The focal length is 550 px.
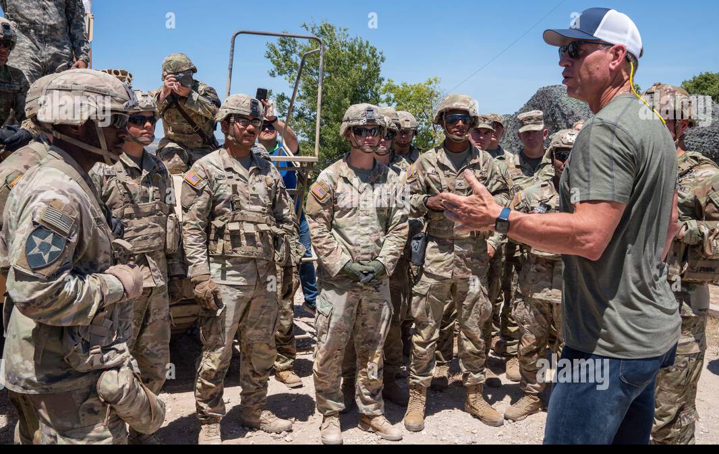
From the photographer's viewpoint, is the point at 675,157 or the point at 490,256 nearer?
the point at 675,157

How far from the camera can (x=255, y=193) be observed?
181 inches

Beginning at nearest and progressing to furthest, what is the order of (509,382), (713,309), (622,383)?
(622,383) < (509,382) < (713,309)

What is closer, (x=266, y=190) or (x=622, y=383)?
(x=622, y=383)

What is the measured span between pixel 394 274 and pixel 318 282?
1274 mm

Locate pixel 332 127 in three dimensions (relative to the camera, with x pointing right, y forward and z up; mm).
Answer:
(-895, 18069, 3294)

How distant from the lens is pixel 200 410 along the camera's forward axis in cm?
445

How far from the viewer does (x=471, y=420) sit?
5133 millimetres

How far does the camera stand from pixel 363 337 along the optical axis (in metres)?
4.72

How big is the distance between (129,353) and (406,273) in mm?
3573

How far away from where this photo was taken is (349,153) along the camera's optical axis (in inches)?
196

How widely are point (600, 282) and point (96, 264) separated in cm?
234

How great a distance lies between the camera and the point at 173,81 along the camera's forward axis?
5.63 meters

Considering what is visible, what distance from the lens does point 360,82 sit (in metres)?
18.7

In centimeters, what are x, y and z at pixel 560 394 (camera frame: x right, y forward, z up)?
(85, 229, -71)

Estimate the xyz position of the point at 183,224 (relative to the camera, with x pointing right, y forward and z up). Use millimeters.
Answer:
(-1423, 4453, 16)

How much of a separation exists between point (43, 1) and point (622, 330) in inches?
263

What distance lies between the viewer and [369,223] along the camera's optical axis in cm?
473

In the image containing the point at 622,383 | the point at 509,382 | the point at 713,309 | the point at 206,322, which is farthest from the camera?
the point at 713,309

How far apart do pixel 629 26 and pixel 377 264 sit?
2757 mm

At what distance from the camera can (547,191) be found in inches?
209

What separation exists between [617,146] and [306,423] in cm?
389

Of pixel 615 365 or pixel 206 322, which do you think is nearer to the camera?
pixel 615 365
